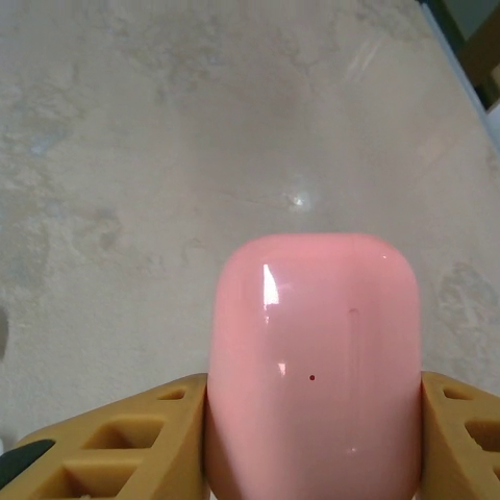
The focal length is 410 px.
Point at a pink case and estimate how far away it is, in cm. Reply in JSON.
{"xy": [313, 411], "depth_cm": 7.5}
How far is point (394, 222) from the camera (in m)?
0.388
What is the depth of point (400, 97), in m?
0.492
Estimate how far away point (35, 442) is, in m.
0.064
